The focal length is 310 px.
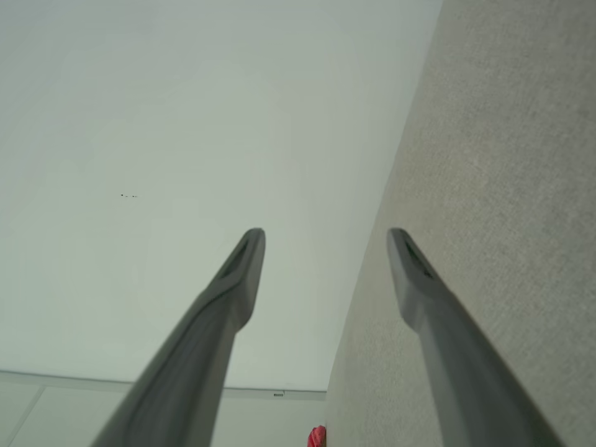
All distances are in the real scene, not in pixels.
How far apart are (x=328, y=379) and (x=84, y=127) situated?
1035mm

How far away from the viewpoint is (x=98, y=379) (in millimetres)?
1122

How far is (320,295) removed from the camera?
0.857 m

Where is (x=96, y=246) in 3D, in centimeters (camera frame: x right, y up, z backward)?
(-50.9, -5.8, -79.6)

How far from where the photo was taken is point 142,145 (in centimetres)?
64.9

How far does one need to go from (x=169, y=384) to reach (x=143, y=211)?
75.6cm

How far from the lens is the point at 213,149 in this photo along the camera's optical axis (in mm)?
644

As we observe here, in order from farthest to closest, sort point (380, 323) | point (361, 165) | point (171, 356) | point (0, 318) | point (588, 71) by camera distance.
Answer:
1. point (0, 318)
2. point (361, 165)
3. point (380, 323)
4. point (588, 71)
5. point (171, 356)

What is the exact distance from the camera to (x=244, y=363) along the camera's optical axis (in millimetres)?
1040

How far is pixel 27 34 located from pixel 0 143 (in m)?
0.251

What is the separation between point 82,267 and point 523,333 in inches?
38.30

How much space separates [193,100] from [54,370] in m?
1.130

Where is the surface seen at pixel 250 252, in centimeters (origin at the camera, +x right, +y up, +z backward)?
(-1.5, -0.9, -9.6)

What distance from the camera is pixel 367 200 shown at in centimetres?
68.7

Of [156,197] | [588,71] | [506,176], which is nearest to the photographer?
[588,71]

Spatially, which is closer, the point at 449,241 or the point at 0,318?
the point at 449,241

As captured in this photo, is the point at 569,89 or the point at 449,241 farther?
the point at 449,241

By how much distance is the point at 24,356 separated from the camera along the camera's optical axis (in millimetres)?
1062

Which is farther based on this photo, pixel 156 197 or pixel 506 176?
pixel 156 197

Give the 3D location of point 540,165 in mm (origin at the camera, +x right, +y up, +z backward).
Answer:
(138, 33, -158)

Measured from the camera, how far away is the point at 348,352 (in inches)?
20.76

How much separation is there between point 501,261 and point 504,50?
0.150 meters

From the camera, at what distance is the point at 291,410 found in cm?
107.2
